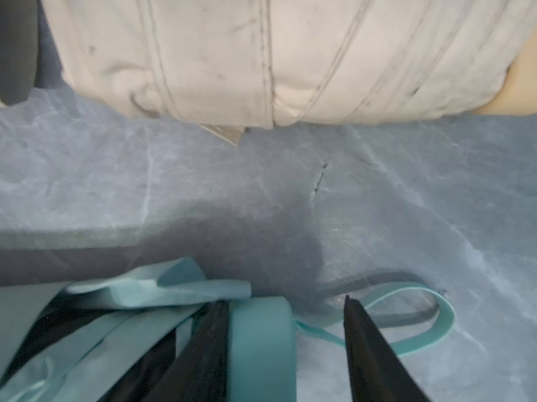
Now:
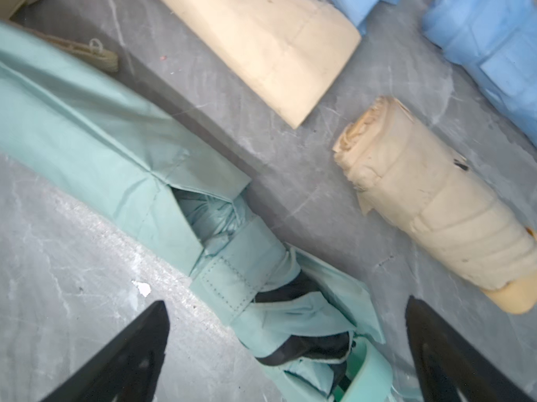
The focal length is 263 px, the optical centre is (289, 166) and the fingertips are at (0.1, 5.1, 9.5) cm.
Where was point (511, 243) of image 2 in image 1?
out of view
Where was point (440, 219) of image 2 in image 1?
[315, 54]
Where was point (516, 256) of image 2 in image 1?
[494, 12]
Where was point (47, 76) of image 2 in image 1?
out of view
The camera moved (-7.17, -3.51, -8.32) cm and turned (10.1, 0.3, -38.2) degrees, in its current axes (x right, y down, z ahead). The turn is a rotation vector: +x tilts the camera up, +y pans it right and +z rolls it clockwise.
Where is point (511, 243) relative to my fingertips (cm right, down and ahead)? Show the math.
In image 1: out of view, so can't triangulate
Depth ~ 15.9 cm
Right of the camera ~ 13.5 cm
Down from the camera ~ 4.3 cm
From the fingertips = (right, down, depth) - fingertips = (13.5, 4.3, 15.9) - (0.1, 5.1, 9.5) = (13.4, -0.8, 6.4) cm
If I closed now, would that point be between the fingertips? no
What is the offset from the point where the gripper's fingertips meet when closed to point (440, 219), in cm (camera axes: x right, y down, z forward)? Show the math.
In image 1: (315, 54)
Lens distortion: small
Corrected for the turn = (315, 54) rotated by (-10.1, -0.3, 38.2) degrees = (359, 139)
Shift in x = 359 - 440 = -81 px
Pixels from centre = 359 - 289 = 70 px
Depth = (focal length * move right - pixels from centre * move ahead) / shift = (263 * (-7.17) - 70 * (-8.32)) / (-81) = (-1885.71 - (-582.4)) / (-81) = -1303.31 / (-81) = 16.1 cm
Right of the camera ~ 9.2 cm
Down from the camera ~ 3.1 cm
From the fingertips = (right, down, depth) - fingertips = (9.2, 3.1, 16.1) - (0.1, 5.1, 9.5) = (9.1, -2.0, 6.6) cm
If I closed now, would that point be between the fingertips? no
